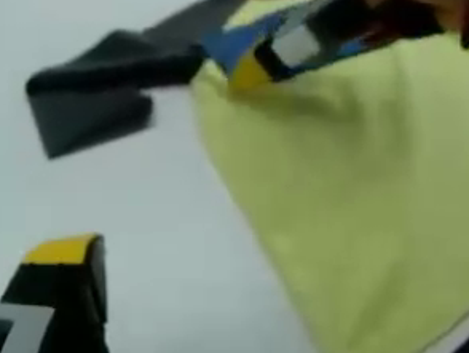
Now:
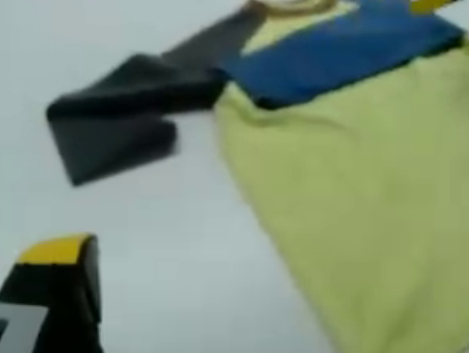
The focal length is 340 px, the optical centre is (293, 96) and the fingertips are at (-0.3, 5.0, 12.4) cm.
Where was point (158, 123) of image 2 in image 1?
[135, 97]
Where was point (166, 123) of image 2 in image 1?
[143, 98]
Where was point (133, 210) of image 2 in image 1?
[112, 185]
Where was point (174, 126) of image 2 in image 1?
[151, 101]
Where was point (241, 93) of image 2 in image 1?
[219, 69]
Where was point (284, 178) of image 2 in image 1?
[260, 155]
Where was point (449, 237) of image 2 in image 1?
[428, 224]
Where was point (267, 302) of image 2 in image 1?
[241, 282]
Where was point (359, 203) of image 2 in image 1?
[337, 184]
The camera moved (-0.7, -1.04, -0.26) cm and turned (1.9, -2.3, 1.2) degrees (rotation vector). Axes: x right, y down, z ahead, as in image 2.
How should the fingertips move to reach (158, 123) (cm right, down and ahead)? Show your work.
Same point in image 1: (135, 97)
Lens distortion: too large to triangulate
Depth ≈ 26.0 cm
Right of the camera ≈ -10.9 cm
Down from the camera ≈ 2.2 cm
From the fingertips = (right, down, depth) − fingertips = (-10.9, 2.2, 26.0) − (-0.3, 5.0, 12.4) = (-10.6, -2.8, 13.6) cm
Between the fingers? no
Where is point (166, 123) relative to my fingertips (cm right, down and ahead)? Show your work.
Same point in image 1: (143, 98)
Lens distortion: too large to triangulate
Depth ≈ 26.2 cm
Right of the camera ≈ -10.3 cm
Down from the camera ≈ 2.2 cm
From the fingertips = (right, down, depth) − fingertips = (-10.3, 2.2, 26.2) − (-0.3, 5.0, 12.4) = (-10.0, -2.8, 13.8) cm
Between the fingers? no
